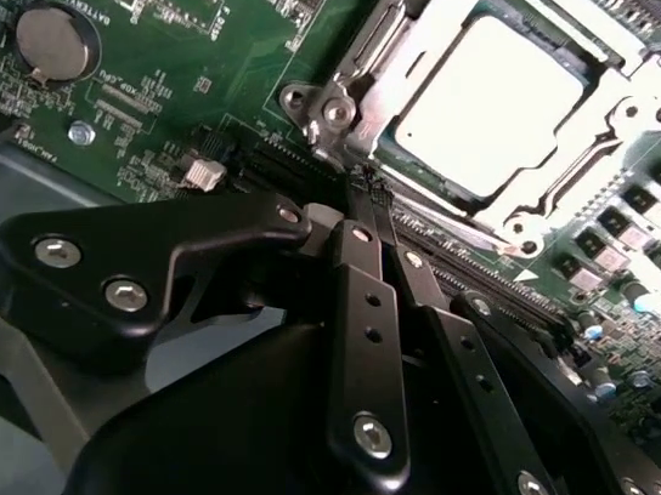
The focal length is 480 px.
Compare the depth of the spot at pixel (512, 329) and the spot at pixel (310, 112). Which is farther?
the spot at pixel (310, 112)
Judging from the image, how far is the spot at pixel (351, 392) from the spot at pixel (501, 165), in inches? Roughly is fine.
4 inches
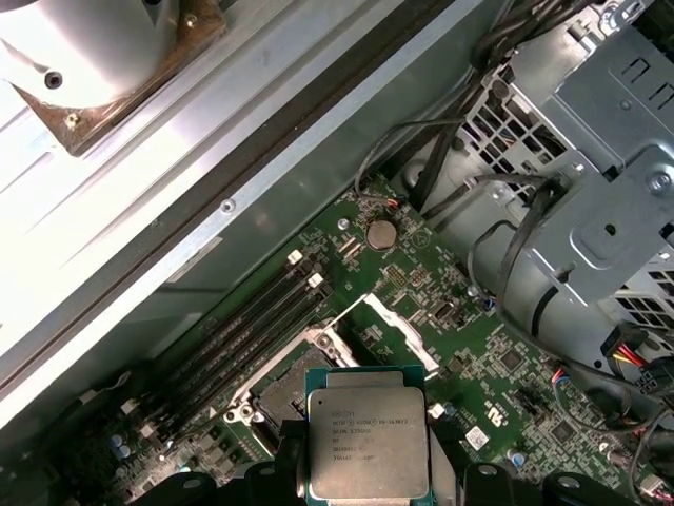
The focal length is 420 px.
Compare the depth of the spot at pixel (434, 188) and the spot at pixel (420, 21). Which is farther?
the spot at pixel (434, 188)
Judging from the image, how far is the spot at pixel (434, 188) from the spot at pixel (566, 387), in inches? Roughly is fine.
7 inches
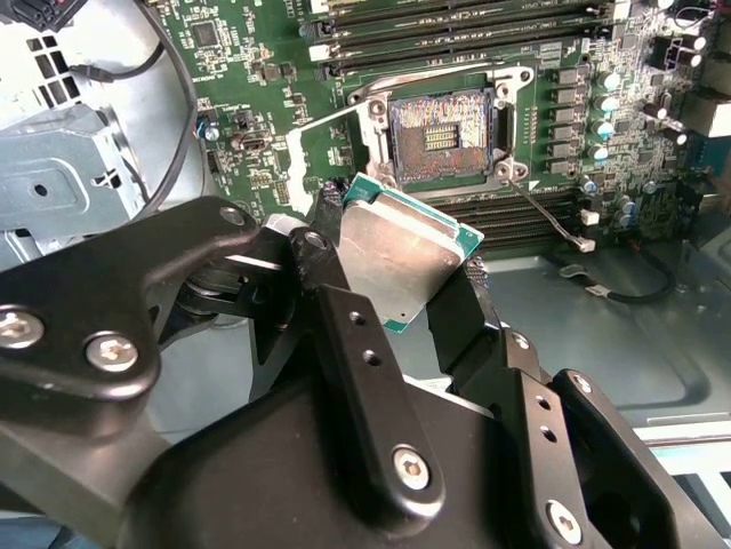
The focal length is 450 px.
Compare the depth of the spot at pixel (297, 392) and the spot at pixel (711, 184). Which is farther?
the spot at pixel (711, 184)
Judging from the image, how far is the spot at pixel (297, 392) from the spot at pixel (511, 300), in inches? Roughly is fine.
9 inches
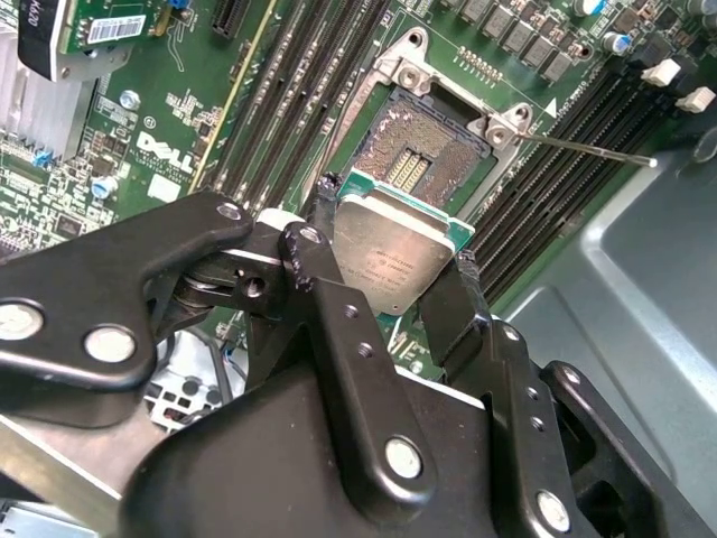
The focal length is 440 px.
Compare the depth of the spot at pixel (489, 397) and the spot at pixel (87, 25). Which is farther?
the spot at pixel (87, 25)
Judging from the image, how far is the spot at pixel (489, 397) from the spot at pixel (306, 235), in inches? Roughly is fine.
2 inches
